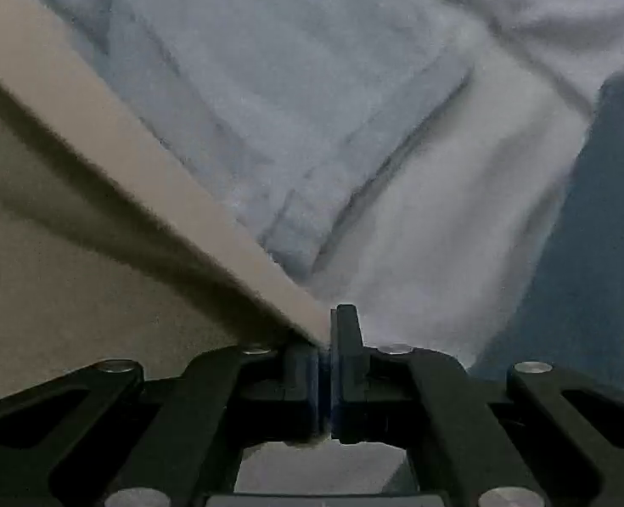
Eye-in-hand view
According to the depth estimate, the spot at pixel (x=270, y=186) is 25 centimetres from the camera.
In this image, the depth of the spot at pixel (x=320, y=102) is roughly 30 centimetres.
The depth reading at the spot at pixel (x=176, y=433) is 7 centimetres.
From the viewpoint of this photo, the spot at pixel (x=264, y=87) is 29 centimetres away.
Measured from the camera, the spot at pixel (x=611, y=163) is 28 centimetres away.
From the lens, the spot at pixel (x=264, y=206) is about 25 centimetres away.
